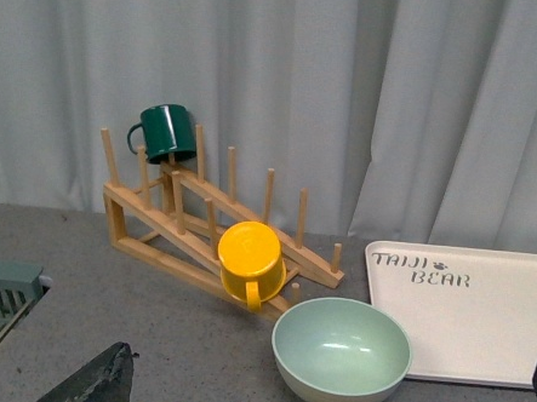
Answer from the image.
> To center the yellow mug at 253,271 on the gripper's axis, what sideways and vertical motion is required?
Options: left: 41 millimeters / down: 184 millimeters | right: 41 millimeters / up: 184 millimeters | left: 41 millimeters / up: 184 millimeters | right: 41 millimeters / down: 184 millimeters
left: 41 millimeters / down: 184 millimeters
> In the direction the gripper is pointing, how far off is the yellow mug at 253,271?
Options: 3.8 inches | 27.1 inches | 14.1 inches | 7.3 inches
14.1 inches
